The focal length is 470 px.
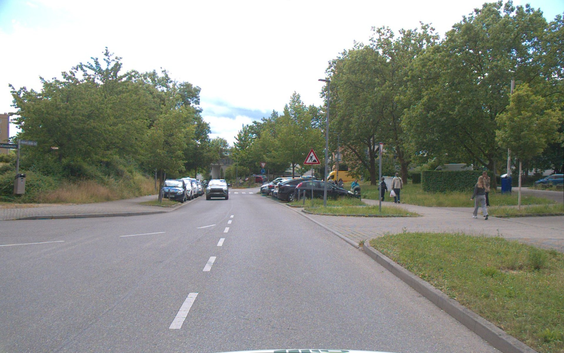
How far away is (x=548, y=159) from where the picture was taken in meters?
74.9

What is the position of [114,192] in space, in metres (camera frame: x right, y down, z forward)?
(-10.58, 1.13, 29.19)

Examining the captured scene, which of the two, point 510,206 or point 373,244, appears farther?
point 510,206

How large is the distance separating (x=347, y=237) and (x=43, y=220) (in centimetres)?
1140

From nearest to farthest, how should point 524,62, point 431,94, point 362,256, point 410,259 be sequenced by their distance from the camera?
1. point 410,259
2. point 362,256
3. point 431,94
4. point 524,62

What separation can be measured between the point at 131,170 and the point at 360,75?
98.4 ft

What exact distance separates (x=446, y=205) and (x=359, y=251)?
16855mm

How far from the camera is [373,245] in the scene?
9.84 meters

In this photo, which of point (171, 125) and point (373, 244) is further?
point (171, 125)

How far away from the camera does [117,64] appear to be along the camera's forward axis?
1318 inches

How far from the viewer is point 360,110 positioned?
162 ft

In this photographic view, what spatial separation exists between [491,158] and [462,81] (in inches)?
315

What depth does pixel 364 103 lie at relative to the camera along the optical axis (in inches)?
2036

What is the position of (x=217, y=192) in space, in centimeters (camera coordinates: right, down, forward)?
(-569, 146, 3910)

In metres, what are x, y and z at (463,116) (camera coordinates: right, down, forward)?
(11.78, -3.65, 31.62)

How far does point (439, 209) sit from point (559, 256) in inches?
588

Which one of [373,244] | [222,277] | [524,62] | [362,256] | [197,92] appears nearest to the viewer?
[222,277]

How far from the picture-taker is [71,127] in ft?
82.0

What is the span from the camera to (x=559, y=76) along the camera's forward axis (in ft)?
93.2

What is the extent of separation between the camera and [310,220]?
17.8m

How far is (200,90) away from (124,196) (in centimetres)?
4121

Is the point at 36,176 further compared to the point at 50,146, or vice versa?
the point at 50,146

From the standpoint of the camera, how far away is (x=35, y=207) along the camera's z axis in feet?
64.8
